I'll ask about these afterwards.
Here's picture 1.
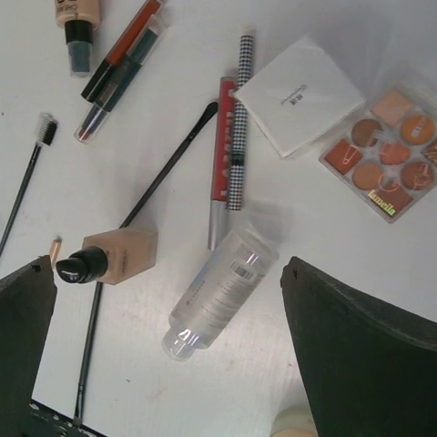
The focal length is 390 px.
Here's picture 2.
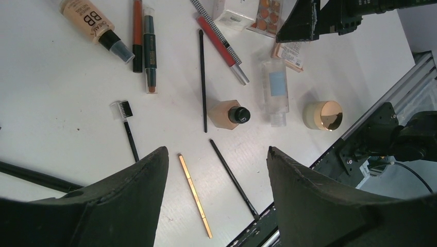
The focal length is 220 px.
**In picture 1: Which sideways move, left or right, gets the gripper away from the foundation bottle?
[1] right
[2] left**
[1]

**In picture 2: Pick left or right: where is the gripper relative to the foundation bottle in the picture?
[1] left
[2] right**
[2]

